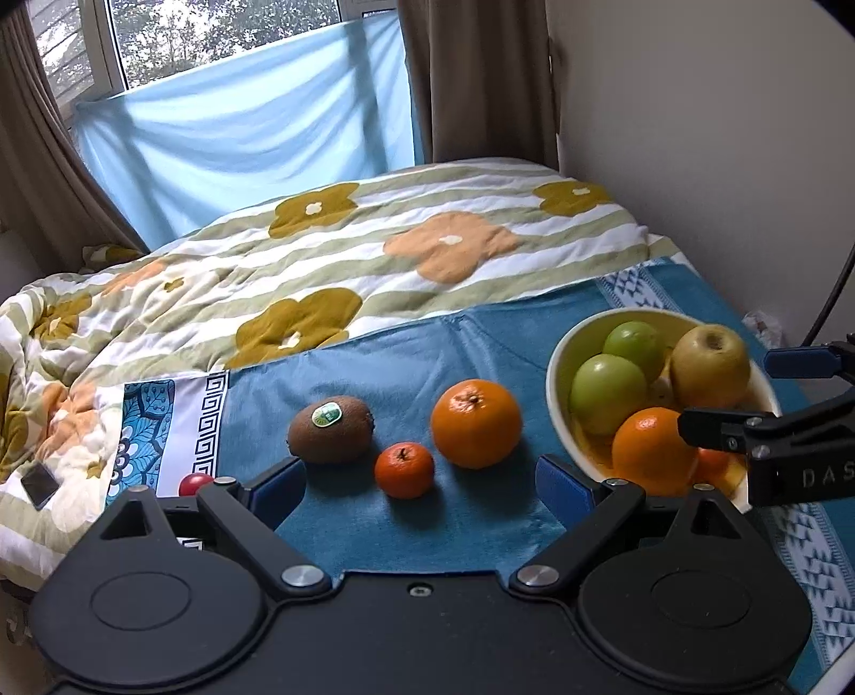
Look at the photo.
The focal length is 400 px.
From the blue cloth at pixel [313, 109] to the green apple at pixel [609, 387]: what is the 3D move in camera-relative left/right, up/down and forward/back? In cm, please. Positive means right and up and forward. [53.1, -99.5, -98.5]
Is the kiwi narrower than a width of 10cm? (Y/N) Y
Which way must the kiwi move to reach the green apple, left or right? right
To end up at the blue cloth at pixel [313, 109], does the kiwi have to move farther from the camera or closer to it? farther
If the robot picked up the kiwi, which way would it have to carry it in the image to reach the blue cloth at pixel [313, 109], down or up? up
